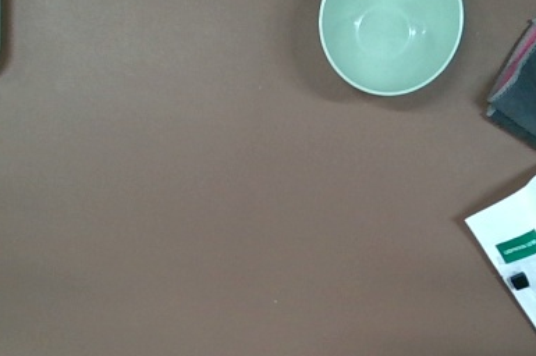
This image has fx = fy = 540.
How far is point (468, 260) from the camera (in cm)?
54.8
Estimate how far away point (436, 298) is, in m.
0.56
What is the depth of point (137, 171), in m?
0.54
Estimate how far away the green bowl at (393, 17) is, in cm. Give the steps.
Real size ≈ 12.1 cm
Edge pixels: (319, 19), (462, 19)
Apparent size = 462 - 319 = 143 px
Distance = focal length * real size / apparent size = 540 * 12.1 / 143 = 45.7 cm
